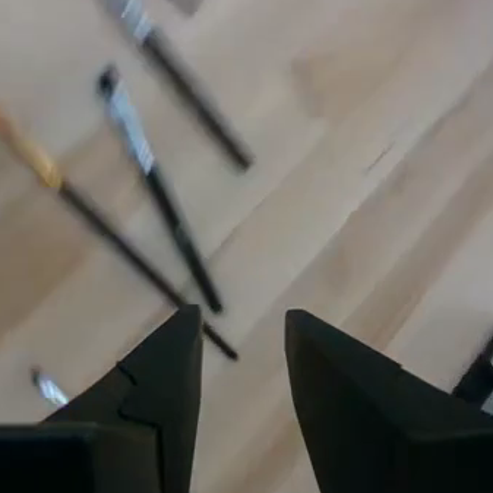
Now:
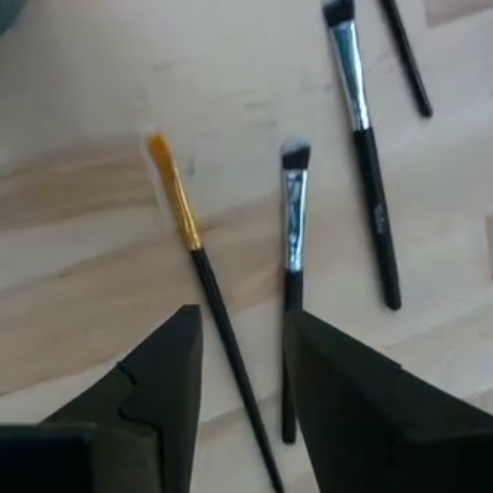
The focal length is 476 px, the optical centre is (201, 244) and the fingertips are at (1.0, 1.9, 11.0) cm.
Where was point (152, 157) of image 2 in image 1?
out of view
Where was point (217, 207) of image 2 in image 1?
[58, 149]
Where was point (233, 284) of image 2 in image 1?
[109, 199]
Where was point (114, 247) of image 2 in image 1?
out of view
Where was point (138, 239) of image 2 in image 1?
[8, 202]
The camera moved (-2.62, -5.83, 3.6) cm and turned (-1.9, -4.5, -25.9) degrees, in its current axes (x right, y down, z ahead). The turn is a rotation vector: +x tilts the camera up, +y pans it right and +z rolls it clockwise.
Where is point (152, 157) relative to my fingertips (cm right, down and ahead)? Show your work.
Same point in image 1: out of view, so can't triangulate
Depth by eye ~ 18.0 cm
Right of the camera = (x - centre x) * depth / focal length = (152 - 201) * 18.0 / 476 = -1.9 cm
Down from the camera = (y - centre y) * depth / focal length = (157 - 244) * 18.0 / 476 = -3.3 cm
From the fingertips = (right, down, depth) - fingertips = (-1.9, -3.3, 18.0) - (1.0, 1.9, 11.0) = (-2.9, -5.2, 7.0) cm
Between the fingers? no
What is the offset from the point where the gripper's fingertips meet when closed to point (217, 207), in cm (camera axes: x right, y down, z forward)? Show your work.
Same point in image 1: (58, 149)
Lens distortion: small
Without the rotation = (58, 149) rotated by (1.9, 4.5, 25.9) degrees = (154, 90)
Shift in y = 90 - 207 = -117 px
Pixels from centre = 90 - 244 = -154 px
Depth = (focal length * move down - pixels from centre * move ahead) / shift = (476 * (-5.83) - (-154) * 3.6) / (-117) = (-2775.08 - (-554.4)) / (-117) = -2220.68 / (-117) = 19.0 cm
Right of the camera = (x - centre x) * depth / focal length = (217 - 201) * 19.0 / 476 = 0.6 cm
Down from the camera = (y - centre y) * depth / focal length = (207 - 244) * 19.0 / 476 = -1.5 cm
From the fingertips = (right, down, depth) - fingertips = (0.6, -1.5, 19.0) - (1.0, 1.9, 11.0) = (-0.4, -3.4, 8.0) cm
Between the fingers? no
